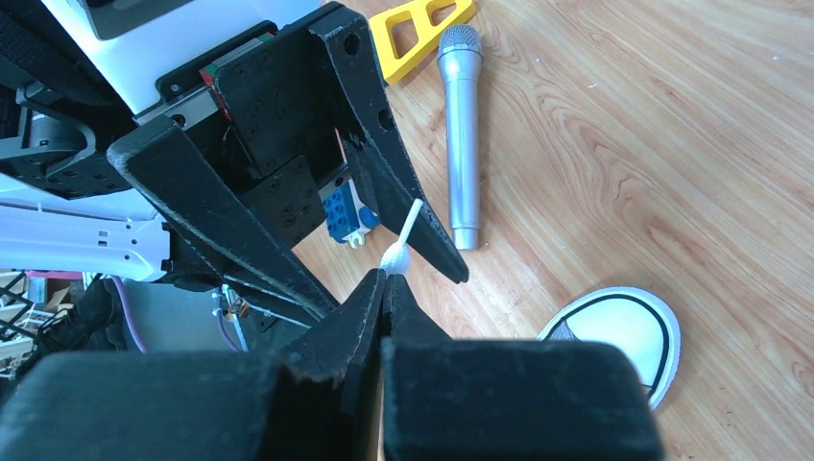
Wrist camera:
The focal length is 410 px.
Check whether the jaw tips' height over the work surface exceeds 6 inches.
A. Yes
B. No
A
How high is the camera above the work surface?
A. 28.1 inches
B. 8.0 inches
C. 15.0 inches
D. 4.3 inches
C
